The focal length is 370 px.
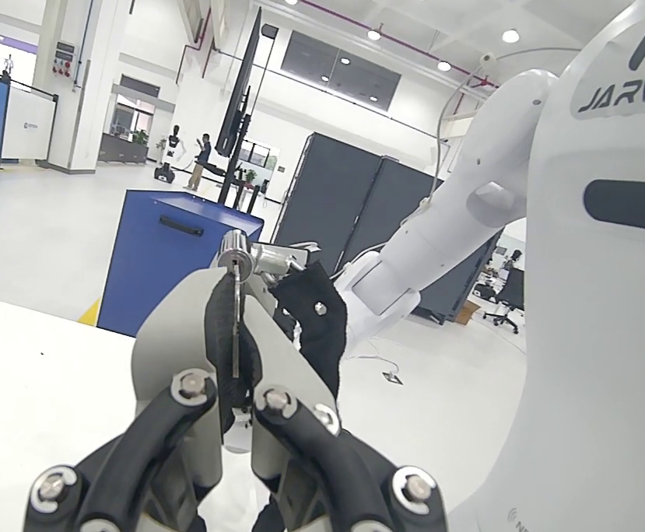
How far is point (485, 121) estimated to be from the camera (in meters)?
0.457

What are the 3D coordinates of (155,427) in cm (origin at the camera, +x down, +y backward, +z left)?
(3.4, -7.1, 3.5)

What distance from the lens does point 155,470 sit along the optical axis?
0.066m

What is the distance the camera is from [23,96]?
158.65 inches

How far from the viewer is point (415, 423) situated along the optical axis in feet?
7.433

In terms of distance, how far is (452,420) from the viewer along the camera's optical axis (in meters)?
2.509

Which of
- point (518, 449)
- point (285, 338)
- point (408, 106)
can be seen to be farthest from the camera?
point (408, 106)

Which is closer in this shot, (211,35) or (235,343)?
(235,343)

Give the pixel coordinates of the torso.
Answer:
(643, 323)

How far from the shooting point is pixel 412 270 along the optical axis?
1.748 ft

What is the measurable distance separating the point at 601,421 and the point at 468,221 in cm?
28.5

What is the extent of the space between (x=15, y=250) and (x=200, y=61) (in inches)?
228.16

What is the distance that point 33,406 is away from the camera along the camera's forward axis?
1.334 ft

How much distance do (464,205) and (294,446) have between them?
45.5 centimetres

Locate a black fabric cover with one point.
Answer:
[319, 323]

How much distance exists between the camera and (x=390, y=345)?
3526 millimetres

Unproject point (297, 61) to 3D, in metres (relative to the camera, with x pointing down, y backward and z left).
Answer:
(-3.518, -6.730, 0.437)

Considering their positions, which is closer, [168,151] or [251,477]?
[251,477]

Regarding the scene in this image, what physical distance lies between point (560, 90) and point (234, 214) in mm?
1329
